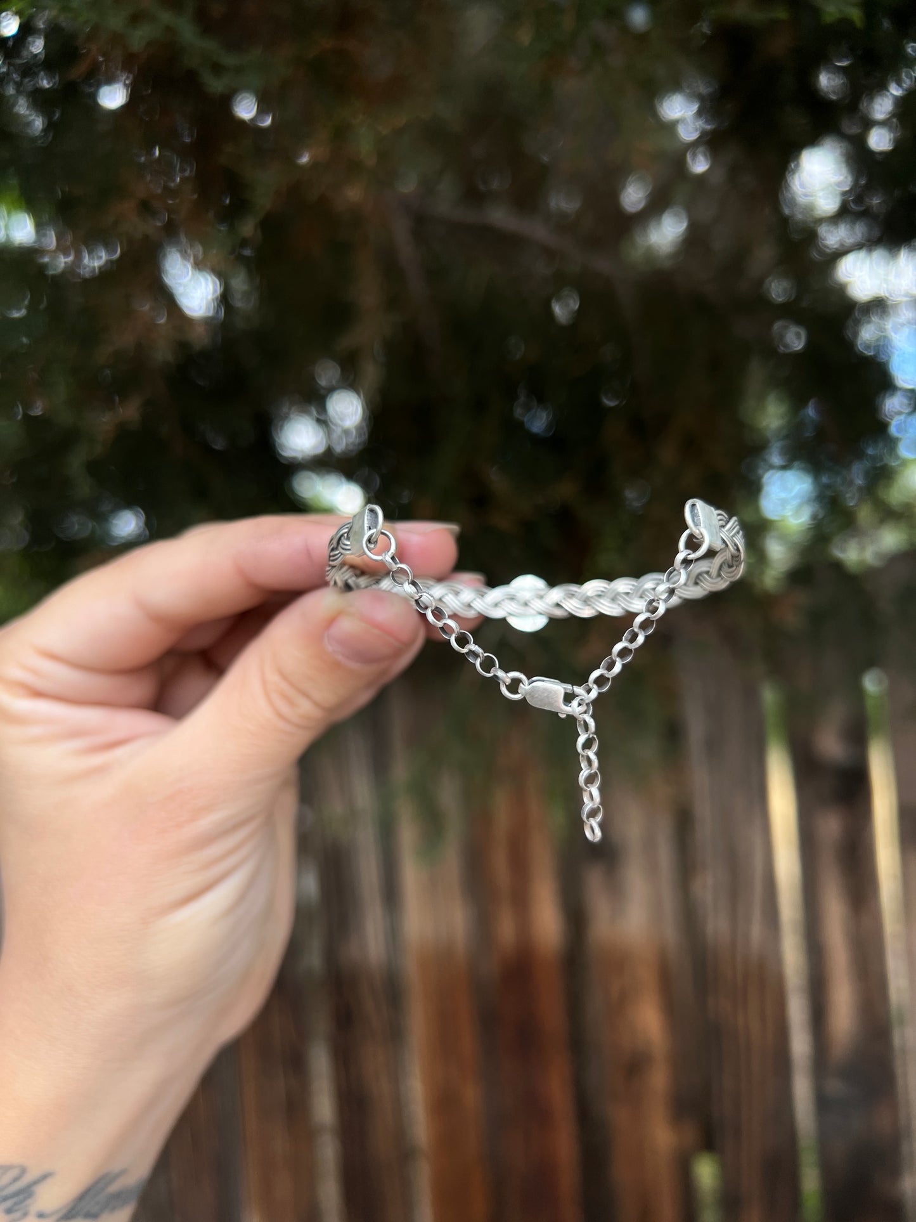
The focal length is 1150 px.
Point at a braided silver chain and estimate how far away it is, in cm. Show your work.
Position in the image: (553, 602)
Endpoints: (330, 581), (729, 585)
Size in pixels = √((729 − 330)² + (585 − 581)²) = 399 px
Physical size ≈ 6.2 cm
Distance from the camera = focal length × physical size ÷ size in pixels = 1150 × 6.2 ÷ 399 = 17.9 cm
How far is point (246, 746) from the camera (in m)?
0.207
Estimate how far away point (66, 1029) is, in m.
0.208
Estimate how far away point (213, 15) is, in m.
0.195
